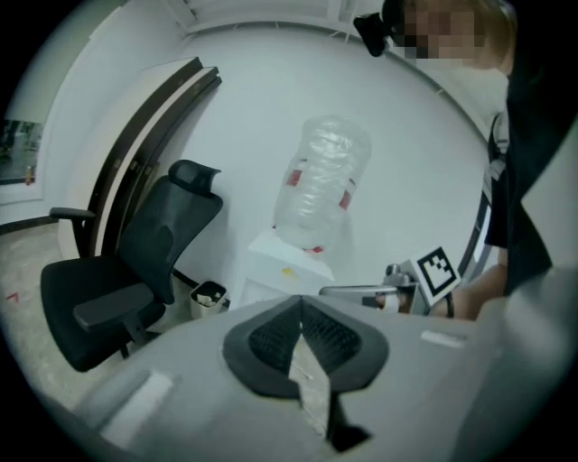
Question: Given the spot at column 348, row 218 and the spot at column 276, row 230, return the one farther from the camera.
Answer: spot at column 348, row 218

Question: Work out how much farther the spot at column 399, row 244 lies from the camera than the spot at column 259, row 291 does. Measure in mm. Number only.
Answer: 414

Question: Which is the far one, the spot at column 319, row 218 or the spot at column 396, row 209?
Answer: spot at column 396, row 209

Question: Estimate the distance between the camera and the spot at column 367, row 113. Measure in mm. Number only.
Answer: 687

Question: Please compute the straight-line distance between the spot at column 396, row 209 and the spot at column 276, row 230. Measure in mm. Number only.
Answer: 836

